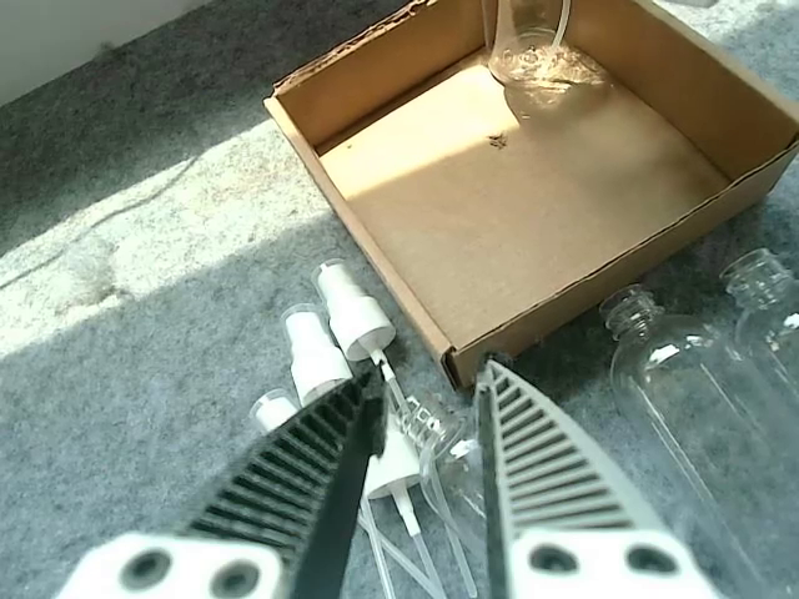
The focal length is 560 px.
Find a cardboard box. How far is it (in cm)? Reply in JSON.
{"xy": [376, 75], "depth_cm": 27.8}
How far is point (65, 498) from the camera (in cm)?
24.0
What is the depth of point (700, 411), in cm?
20.0
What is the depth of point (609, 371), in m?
0.21
